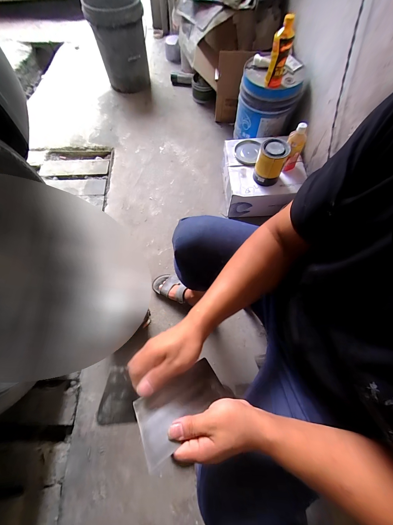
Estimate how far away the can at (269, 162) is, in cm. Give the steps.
Opposite edges: (280, 138), (260, 185)
True size ≈ 20.7 cm
Apparent size = √((280 - 260)² + (185 - 138)²) = 51 px
Focal length ≈ 210 px
Distance from the camera = focal length × true size / apparent size = 210 × 20.7 / 51 = 85.2 cm
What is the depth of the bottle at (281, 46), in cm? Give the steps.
Opposite edges: (290, 13), (271, 88)
True size ≈ 29.6 cm
Apparent size = √((290 - 271)² + (88 - 13)²) = 77 px
Distance from the camera = focal length × true size / apparent size = 210 × 29.6 / 77 = 80.7 cm
